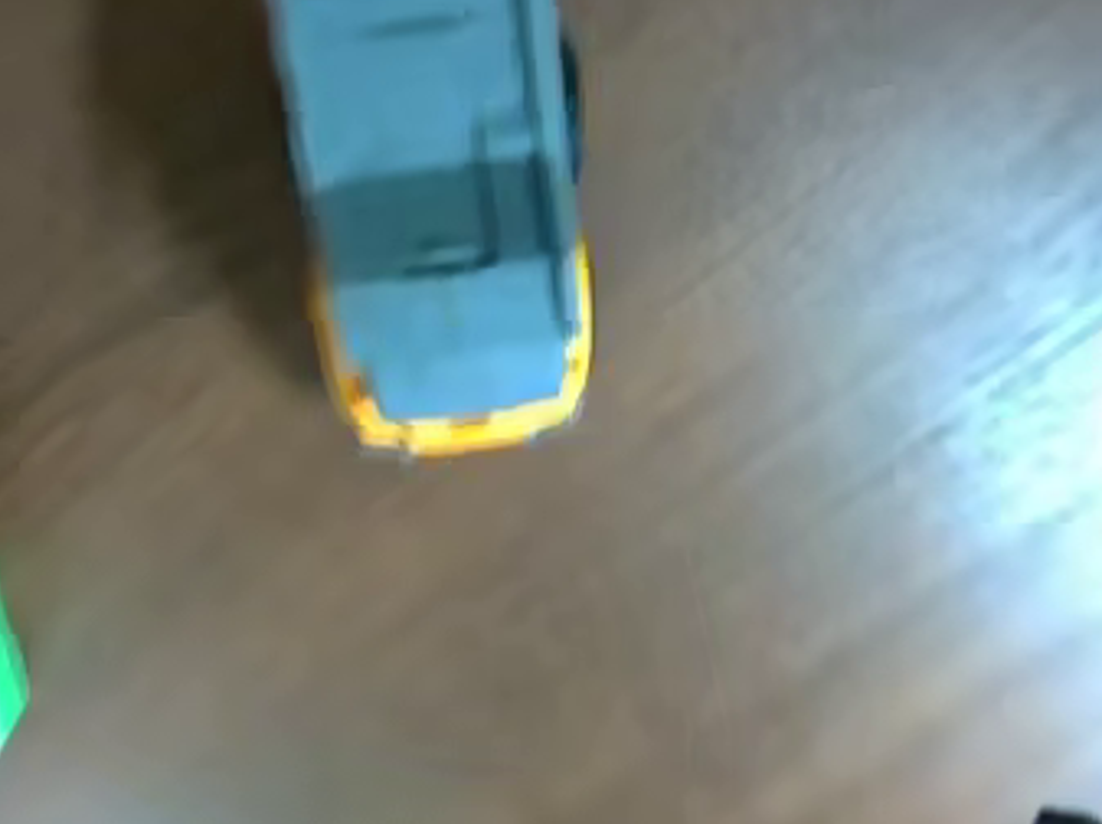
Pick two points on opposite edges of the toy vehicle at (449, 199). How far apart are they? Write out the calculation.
Physical size ~ 4.7 cm
Opposite edges: (309, 219), (574, 182)
Apparent size = sqrt((574 - 309)**2 + (219 - 182)**2) = 268 px
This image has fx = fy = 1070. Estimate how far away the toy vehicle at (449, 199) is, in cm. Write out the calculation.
Depth = focal length * physical size / apparent size = 1070 * 4.7 / 268 = 18.8 cm
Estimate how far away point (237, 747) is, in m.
0.32
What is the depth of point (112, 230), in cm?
25.3
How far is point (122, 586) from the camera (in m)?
0.29
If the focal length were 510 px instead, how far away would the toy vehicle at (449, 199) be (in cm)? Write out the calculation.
Depth = focal length * physical size / apparent size = 510 * 4.7 / 268 = 8.9 cm
